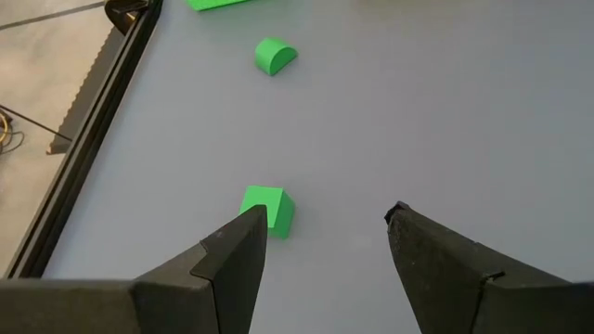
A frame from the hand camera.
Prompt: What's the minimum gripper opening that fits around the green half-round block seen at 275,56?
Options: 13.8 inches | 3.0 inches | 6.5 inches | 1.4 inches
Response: 1.4 inches

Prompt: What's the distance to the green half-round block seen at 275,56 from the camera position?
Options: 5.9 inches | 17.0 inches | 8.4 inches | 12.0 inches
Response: 12.0 inches

